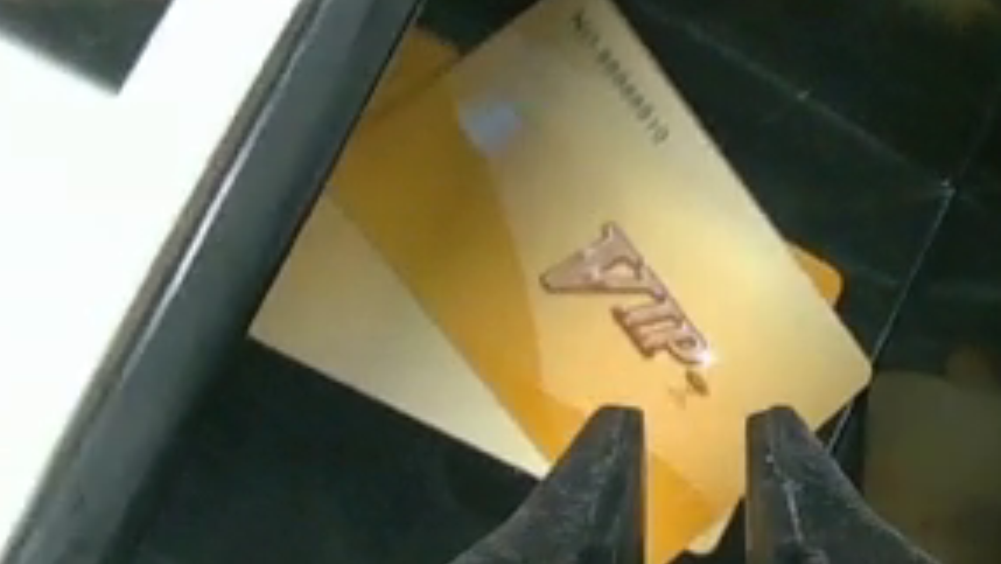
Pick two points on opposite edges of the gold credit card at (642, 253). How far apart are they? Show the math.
True size ≈ 5.3 cm
Edge pixels: (478, 374), (737, 184)
Size in the image = sqrt((737 - 478)^2 + (374 - 184)^2) = 321 px
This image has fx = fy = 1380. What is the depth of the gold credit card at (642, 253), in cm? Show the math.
Depth = focal length * true size / size in the image = 1380 * 5.3 / 321 = 22.8 cm
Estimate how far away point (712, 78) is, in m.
0.230
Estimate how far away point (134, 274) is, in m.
0.131
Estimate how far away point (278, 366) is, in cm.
20.8
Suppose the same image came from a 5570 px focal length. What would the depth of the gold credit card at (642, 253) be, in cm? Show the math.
Depth = focal length * true size / size in the image = 5570 * 5.3 / 321 = 92.0 cm
